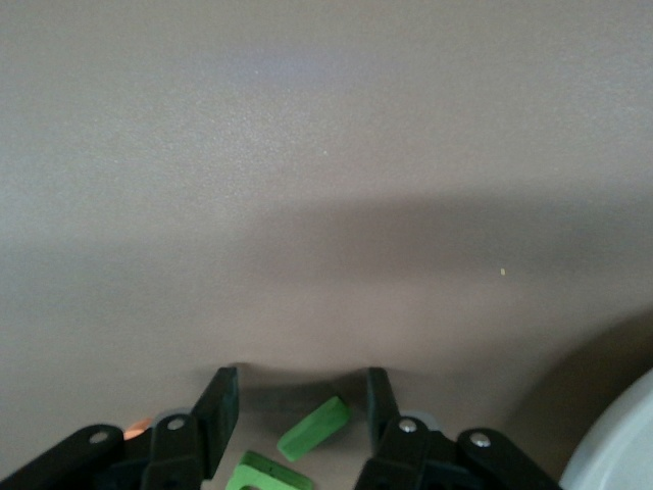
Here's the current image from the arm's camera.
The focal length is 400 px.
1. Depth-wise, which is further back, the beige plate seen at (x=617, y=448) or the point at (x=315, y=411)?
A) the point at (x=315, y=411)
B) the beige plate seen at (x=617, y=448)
A) the point at (x=315, y=411)
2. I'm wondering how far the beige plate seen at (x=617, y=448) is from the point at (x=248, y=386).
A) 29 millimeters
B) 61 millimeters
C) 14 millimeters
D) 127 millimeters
D) 127 millimeters
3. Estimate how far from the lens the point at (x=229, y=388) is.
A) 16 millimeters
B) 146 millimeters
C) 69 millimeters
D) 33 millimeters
B) 146 millimeters
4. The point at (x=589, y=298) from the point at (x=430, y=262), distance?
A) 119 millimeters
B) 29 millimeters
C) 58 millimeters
C) 58 millimeters
